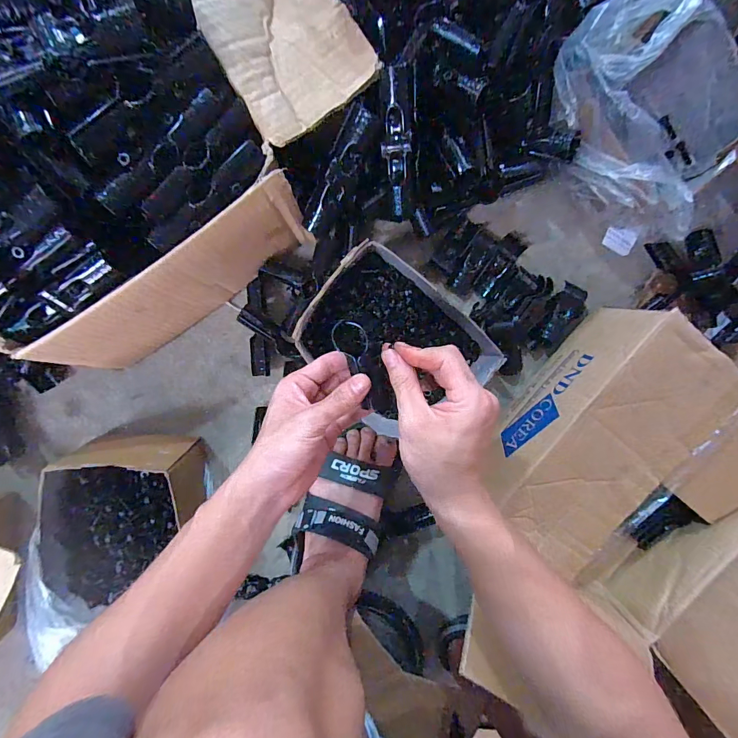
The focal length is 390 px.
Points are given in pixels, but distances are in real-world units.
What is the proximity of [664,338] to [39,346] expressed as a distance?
60.7 centimetres

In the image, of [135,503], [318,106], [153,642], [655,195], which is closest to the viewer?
[153,642]

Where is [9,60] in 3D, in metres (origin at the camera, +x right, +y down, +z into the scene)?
(-0.256, -0.220, 0.285)

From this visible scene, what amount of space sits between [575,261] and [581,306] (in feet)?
0.236

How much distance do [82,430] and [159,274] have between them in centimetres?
28.8

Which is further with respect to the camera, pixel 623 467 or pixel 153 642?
pixel 623 467

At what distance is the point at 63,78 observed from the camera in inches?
11.69

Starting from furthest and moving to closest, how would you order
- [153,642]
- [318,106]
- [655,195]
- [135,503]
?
1. [135,503]
2. [655,195]
3. [318,106]
4. [153,642]

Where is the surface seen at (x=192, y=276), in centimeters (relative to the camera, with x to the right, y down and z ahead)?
(-18.4, -9.7, 41.3)

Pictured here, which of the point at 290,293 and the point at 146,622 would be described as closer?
the point at 146,622

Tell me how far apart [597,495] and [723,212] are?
0.433 m

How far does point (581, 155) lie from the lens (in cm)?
43.9

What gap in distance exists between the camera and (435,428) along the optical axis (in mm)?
290

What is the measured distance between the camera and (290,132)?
366 mm

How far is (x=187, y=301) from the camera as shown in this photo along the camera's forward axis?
1.462 feet

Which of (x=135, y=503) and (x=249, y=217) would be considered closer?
(x=249, y=217)

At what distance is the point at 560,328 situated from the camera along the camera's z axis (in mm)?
515

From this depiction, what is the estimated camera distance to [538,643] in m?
0.288

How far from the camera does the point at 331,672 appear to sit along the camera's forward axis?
25.0 cm

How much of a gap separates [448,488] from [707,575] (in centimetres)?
42.5

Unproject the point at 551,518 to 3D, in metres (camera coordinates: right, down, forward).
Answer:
(0.207, 0.169, 0.436)

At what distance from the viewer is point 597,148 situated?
42.2 cm

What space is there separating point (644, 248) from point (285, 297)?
19.50 inches
